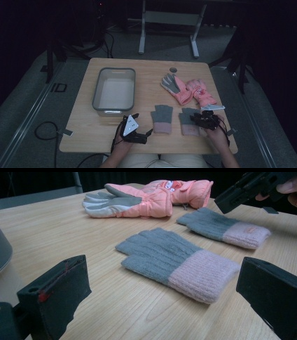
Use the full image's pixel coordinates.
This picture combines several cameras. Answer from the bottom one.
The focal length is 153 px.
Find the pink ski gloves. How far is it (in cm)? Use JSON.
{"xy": [165, 193], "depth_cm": 32.5}
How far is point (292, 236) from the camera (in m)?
0.269
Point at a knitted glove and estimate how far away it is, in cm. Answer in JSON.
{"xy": [225, 228], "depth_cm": 26.7}
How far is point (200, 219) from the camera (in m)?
0.302
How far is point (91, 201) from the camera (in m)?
0.358
